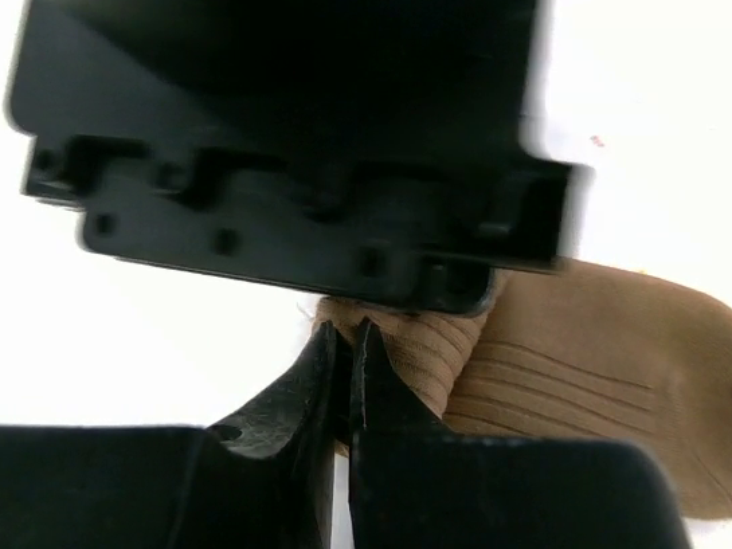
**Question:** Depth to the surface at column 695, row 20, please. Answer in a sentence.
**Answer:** The camera sees the surface at column 695, row 20 at a depth of 22.8 centimeters.

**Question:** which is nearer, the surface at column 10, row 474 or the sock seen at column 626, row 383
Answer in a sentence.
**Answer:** Of the sock seen at column 626, row 383 and the surface at column 10, row 474, the one nearer the lens is the surface at column 10, row 474.

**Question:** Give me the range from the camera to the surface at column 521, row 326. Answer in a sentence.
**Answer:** From where the picture was taken, the surface at column 521, row 326 is about 16.8 centimeters away.

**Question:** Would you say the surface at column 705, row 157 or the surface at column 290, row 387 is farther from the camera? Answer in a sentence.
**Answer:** Seen from the camera, of the surface at column 705, row 157 and the surface at column 290, row 387 the further one is the surface at column 705, row 157.

